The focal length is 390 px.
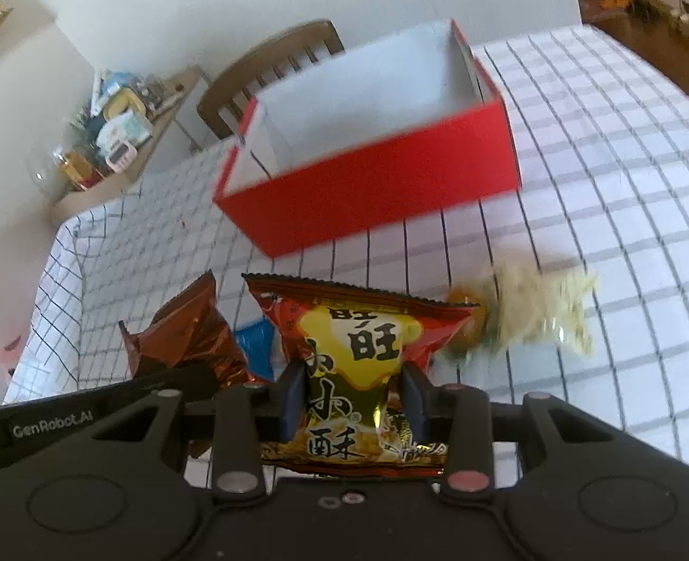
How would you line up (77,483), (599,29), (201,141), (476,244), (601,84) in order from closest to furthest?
(77,483) → (476,244) → (601,84) → (201,141) → (599,29)

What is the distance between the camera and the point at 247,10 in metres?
0.99

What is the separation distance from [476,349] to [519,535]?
0.809 feet

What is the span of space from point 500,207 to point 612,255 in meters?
0.12

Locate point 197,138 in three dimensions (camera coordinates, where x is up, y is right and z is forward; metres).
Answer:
(0.424, -0.443, 1.062)

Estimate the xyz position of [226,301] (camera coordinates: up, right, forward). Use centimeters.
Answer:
(-2.4, -13.6, 44.0)

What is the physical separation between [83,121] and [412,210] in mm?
1142

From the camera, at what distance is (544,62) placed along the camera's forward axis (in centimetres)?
43.1

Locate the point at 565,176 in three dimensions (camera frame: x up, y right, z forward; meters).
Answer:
(0.100, 0.212, 0.324)

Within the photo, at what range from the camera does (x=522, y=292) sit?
0.26 meters

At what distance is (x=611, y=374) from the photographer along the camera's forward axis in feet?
0.73

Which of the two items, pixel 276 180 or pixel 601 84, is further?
pixel 601 84

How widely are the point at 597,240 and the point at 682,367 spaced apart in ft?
0.42

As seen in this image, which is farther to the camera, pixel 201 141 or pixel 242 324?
pixel 201 141

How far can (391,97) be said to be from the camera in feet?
1.55

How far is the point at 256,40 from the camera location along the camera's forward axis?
3.550 feet

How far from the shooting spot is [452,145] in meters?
0.30

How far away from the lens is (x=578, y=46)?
1.382 ft

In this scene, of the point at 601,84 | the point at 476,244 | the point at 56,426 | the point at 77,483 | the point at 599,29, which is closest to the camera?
the point at 77,483

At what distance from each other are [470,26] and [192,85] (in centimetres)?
91.7

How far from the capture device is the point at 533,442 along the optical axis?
7.2 centimetres

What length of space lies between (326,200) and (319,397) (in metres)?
0.25

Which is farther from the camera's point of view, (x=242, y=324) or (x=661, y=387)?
(x=242, y=324)
